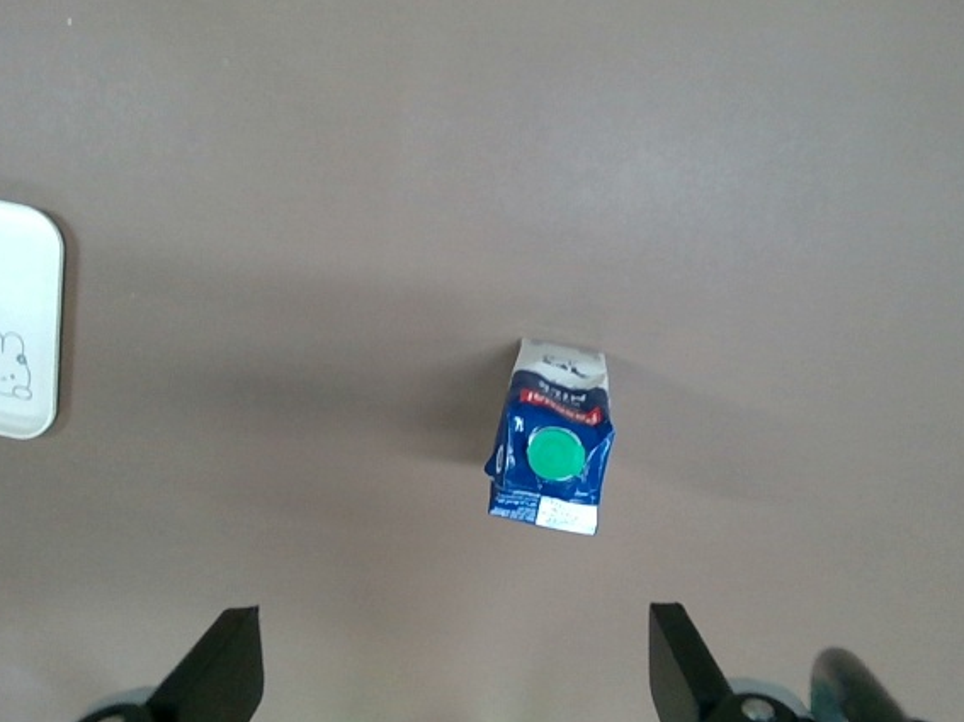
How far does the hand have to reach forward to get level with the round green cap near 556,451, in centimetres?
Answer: ~23.6 cm
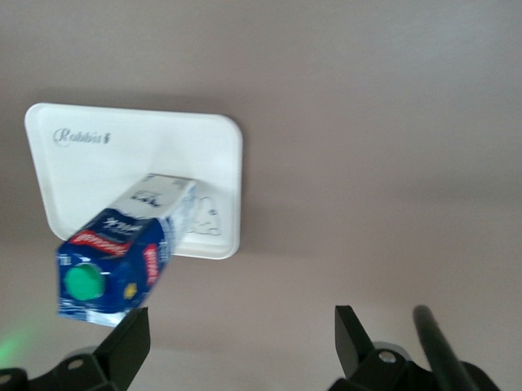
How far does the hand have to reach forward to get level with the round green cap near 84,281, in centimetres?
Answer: ~11.0 cm
